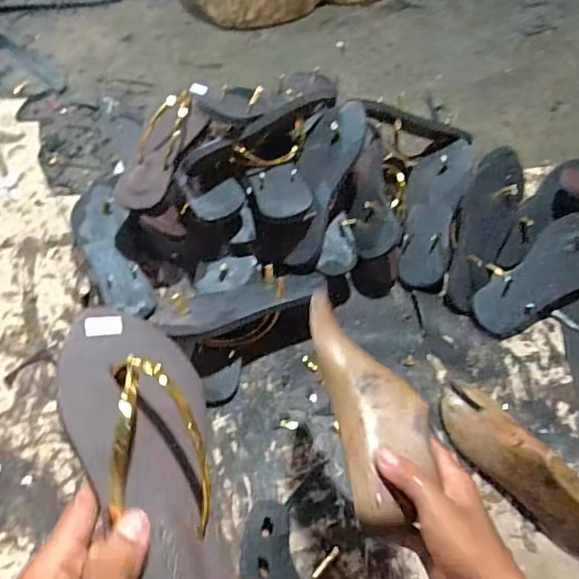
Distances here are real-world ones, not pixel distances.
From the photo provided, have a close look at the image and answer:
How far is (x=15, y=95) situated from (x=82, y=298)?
53.7cm

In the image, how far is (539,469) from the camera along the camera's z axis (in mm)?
592

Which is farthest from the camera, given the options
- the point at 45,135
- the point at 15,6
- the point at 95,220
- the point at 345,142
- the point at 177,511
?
the point at 15,6

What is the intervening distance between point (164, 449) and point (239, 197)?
0.429m

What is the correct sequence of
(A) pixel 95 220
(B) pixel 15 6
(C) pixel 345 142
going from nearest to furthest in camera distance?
(C) pixel 345 142 < (A) pixel 95 220 < (B) pixel 15 6

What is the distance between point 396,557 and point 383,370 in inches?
10.15

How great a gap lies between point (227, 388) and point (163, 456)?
1.124ft

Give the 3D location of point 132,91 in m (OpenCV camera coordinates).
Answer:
(-0.314, -0.397, 1.067)

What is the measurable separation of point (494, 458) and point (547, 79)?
85.7 cm

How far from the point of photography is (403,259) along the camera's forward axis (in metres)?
0.798

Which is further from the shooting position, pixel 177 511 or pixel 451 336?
pixel 451 336

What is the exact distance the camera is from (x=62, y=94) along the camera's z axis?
1.061 metres

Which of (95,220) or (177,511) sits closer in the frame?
(177,511)

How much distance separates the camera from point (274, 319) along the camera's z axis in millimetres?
705

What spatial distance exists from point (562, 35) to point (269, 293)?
1.000 m

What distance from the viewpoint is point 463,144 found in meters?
0.809

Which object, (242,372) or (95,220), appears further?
(95,220)

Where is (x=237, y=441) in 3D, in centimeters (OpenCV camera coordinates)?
(-6.5, 19.3, 67.4)

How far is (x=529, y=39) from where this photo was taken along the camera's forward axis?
119.2 cm

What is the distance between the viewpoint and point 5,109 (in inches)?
40.63

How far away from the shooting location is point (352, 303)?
0.781 metres

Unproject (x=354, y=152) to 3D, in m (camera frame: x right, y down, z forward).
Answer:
(0.089, -0.186, 0.724)

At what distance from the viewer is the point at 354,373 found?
48.6 cm
